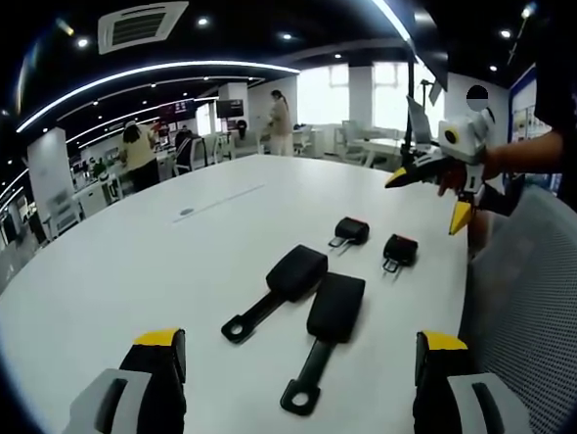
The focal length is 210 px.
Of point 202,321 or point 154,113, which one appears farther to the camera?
point 154,113

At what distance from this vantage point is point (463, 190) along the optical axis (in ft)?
0.692

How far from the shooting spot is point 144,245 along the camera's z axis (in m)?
0.371

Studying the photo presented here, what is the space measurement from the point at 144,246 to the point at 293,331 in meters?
0.366

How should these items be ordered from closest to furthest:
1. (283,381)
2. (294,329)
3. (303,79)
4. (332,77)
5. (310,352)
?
(283,381), (310,352), (294,329), (332,77), (303,79)

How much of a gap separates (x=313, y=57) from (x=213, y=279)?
17.754 ft

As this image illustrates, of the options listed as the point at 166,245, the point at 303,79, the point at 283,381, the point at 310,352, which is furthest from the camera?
the point at 303,79

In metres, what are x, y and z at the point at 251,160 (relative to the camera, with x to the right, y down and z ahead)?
(-0.192, -0.298, 1.045)

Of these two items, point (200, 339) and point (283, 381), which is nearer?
point (283, 381)

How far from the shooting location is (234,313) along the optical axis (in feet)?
0.739

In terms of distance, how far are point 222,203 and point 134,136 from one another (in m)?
1.987

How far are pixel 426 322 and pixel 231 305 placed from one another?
24.5 centimetres

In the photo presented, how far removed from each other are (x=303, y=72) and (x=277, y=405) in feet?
19.478

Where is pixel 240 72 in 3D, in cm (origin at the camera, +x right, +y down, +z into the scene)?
(-137.0, -401.0, 462.6)

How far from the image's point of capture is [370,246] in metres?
0.328

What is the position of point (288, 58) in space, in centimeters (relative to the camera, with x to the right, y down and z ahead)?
(-5.5, -392.6, 401.0)

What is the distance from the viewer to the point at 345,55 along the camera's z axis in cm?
355.8

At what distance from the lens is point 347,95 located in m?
4.016

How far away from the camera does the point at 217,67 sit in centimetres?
401.5

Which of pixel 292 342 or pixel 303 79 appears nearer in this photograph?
pixel 292 342

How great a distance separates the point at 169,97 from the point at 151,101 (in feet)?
2.077

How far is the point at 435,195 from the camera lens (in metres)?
0.529

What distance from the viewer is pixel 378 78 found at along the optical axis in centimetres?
337.1
